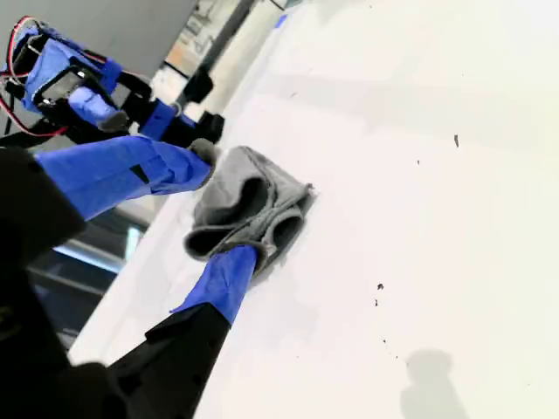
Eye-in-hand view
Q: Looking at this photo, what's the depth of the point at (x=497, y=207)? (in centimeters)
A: 18 cm.
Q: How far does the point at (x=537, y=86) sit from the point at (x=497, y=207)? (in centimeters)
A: 7 cm.
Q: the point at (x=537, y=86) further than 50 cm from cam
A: No.
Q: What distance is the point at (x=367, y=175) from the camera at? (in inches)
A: 11 in.
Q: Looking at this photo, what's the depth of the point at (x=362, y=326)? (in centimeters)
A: 21 cm.
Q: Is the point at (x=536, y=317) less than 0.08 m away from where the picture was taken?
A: No.
